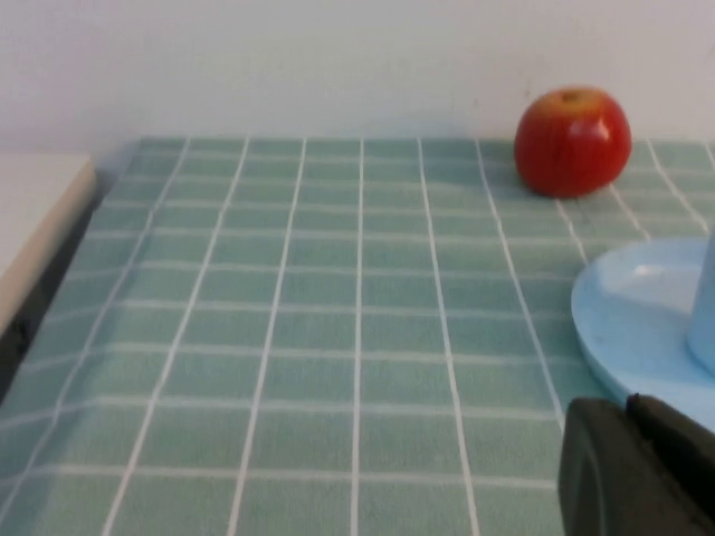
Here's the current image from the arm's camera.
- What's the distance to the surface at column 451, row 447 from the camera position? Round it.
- 0.32 meters
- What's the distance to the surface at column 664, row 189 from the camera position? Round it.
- 0.54 meters
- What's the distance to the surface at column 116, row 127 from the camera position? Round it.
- 0.61 meters
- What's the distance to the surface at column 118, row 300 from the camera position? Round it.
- 0.41 meters
